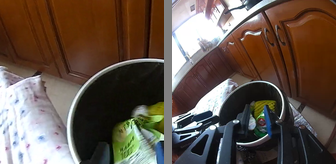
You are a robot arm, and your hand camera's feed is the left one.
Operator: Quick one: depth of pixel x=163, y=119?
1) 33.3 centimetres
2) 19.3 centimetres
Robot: 2) 19.3 centimetres
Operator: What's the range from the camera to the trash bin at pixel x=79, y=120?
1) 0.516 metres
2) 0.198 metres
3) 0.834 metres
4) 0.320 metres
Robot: 2) 0.198 metres
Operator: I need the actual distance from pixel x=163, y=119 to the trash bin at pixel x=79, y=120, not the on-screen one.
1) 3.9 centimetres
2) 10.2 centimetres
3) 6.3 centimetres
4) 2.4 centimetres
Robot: 2) 10.2 centimetres
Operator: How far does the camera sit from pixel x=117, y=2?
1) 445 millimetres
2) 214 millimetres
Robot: 1) 445 millimetres
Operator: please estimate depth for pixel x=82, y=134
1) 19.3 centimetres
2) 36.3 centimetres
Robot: 1) 19.3 centimetres
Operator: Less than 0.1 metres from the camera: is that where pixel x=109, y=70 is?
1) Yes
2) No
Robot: 2) No
